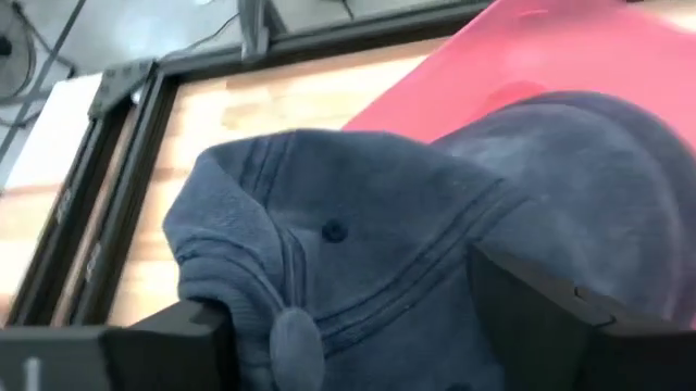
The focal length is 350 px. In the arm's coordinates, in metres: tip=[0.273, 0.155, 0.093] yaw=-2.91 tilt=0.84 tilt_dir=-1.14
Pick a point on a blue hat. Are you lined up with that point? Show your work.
Blue hat: pixel (413, 250)
Where the gripper would land if lowered vertically: (383, 260)
Error right in the picture: about 0.010 m
Error up in the picture: about 0.003 m
Picture right, in the arm's axes = (cos(yaw), sin(yaw)) = (cos(-2.91), sin(-2.91)) = (-0.973, -0.230)
Picture up, in the arm's axes = (-sin(yaw), cos(yaw)) = (0.230, -0.973)
Move = error right * picture right + error up * picture up = 0.010 * (-0.973, -0.230) + 0.003 * (0.230, -0.973) = (-0.009, -0.005) m
New position = tip + move = (0.273, 0.155) + (-0.009, -0.005) = (0.264, 0.150) m
Distance to move = sqrt((-0.009)^2 + (-0.005)^2) = 0.010 m
Lined up (within 0.02 m)? 0.010 < 0.02, so yes
